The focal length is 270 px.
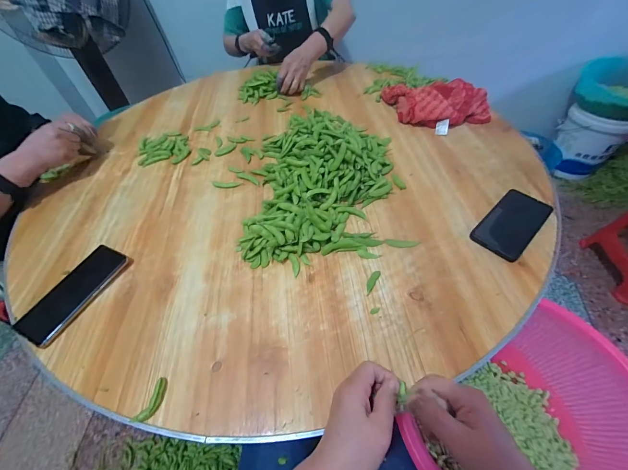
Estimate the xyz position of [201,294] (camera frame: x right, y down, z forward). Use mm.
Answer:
(-181, 96, 436)

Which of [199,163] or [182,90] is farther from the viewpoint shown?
[182,90]

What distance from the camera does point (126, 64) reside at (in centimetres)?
128.0

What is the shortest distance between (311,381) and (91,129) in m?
0.769

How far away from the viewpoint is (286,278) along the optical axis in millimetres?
445

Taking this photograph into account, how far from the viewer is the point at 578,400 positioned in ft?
1.672

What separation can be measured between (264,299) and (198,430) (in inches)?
6.97

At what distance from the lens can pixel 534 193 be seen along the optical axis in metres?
0.535

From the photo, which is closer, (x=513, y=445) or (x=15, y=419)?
(x=513, y=445)

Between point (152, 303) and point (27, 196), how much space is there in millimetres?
446

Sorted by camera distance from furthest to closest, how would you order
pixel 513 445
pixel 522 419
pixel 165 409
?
pixel 522 419, pixel 165 409, pixel 513 445

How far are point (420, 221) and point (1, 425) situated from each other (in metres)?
1.534

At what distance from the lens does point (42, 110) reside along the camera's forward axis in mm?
1383

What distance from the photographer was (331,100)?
833 mm

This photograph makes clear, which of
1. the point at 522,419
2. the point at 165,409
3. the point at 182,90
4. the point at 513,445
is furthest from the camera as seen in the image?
the point at 182,90

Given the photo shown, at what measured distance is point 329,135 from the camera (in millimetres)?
562

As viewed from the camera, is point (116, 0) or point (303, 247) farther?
point (116, 0)

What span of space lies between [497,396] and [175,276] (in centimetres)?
66.5

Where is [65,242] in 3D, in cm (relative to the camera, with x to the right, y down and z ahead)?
(-48.1, 1.4, 52.5)

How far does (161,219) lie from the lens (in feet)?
1.803

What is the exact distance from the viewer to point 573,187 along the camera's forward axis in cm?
195.8

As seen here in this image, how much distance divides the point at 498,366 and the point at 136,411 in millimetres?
688

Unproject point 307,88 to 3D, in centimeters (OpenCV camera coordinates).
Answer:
(-2.2, -46.6, 86.6)
